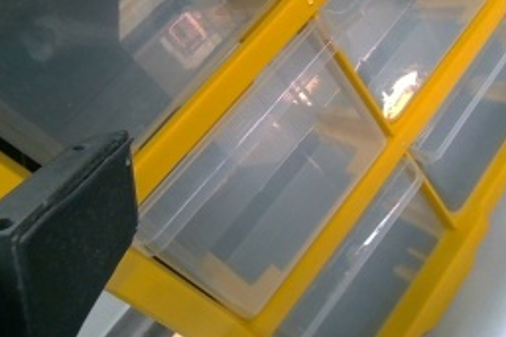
[INFO] length (the drawer seen at (239, 209)): 4.5 inches
[INFO] distance camera to the drawer seen at (239, 209): 7.3 inches
